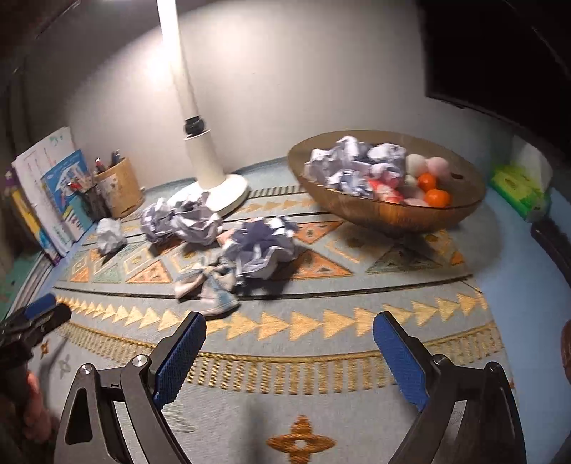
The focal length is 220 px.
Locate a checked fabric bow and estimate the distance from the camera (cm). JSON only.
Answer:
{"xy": [210, 283], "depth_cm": 20.4}

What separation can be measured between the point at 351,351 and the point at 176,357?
0.413 feet

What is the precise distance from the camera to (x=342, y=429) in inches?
4.30

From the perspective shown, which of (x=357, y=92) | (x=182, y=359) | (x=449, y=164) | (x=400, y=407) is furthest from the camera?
(x=357, y=92)

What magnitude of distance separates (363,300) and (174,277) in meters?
0.208

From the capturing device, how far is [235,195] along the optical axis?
0.325 meters

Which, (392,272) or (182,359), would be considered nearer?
(182,359)

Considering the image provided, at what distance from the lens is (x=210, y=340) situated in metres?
0.173

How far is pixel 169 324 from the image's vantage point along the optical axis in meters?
0.188

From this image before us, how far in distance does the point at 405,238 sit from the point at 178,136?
44.5 cm

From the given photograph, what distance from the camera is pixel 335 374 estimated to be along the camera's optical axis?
0.140 metres

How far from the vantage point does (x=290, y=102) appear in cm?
32.3

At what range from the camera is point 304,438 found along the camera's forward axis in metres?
0.108

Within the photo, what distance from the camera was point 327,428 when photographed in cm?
11.1

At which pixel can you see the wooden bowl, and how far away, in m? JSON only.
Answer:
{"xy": [389, 210], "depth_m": 0.168}

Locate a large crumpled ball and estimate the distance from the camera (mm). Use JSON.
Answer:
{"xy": [264, 246], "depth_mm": 200}

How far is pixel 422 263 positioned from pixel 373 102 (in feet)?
0.988

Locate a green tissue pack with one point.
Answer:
[517, 186]

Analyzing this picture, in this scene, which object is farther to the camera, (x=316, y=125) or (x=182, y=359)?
(x=316, y=125)

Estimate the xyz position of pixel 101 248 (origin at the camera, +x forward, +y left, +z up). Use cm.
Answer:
(26.6, 30.8, 0.7)

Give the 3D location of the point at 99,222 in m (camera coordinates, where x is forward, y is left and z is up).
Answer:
(0.276, 0.328, 0.054)
